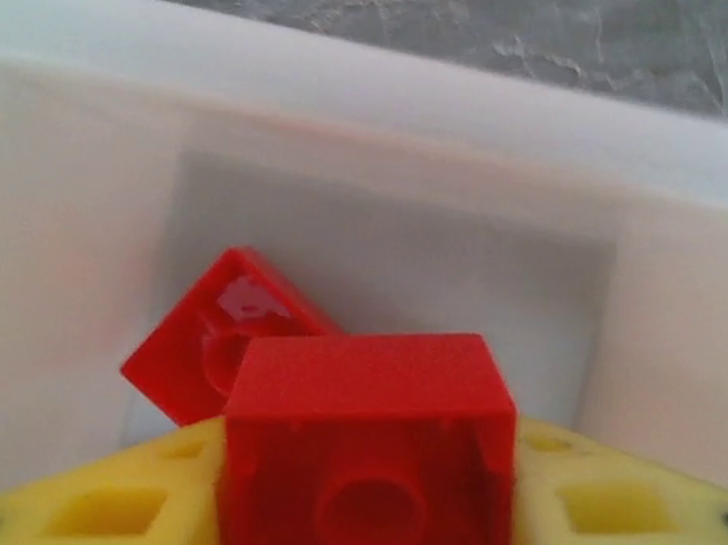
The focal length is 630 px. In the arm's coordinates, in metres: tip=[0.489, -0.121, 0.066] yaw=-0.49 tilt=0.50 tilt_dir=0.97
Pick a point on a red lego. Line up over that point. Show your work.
Red lego: pixel (366, 484)
Where the gripper would land: (368, 448)
Offset right in the picture ≈ -0.001 m
Offset up in the picture ≈ 0.002 m
Picture right, in the arm's axes = (cos(yaw), sin(yaw)) = (cos(-0.49), sin(-0.49)) = (0.882, -0.471)
Picture up, in the arm's axes = (-sin(yaw), cos(yaw)) = (0.471, 0.882)
Move = offset right × picture right + offset up × picture up = -0.001 × (0.882, -0.471) + 0.002 × (0.471, 0.882) = (0.000, 0.002) m
New position = tip + move = (0.489, -0.121) + (0.000, 0.002) = (0.489, -0.119) m
Length of the move = √(0.000² + 0.002²) = 0.002 m
Lined up before the move (within 0.02 m)? 0.002 < 0.02, so yes
